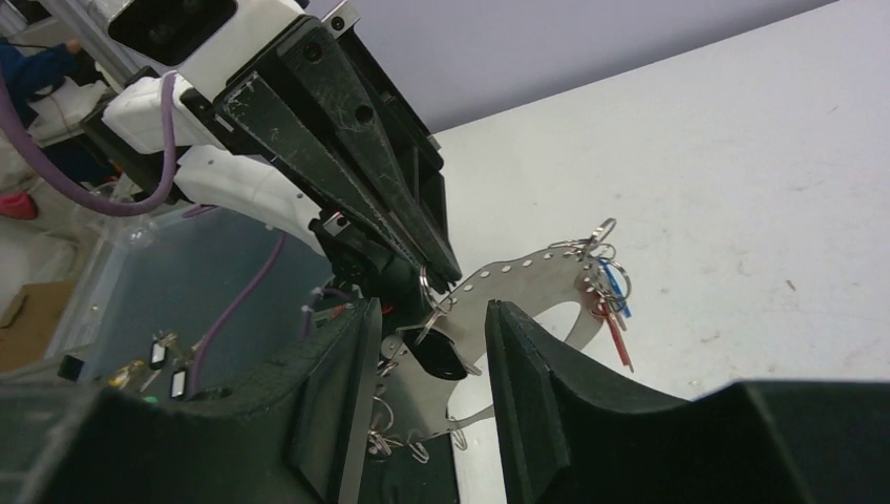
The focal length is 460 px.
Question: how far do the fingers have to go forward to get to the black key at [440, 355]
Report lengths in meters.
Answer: 0.020 m or so.

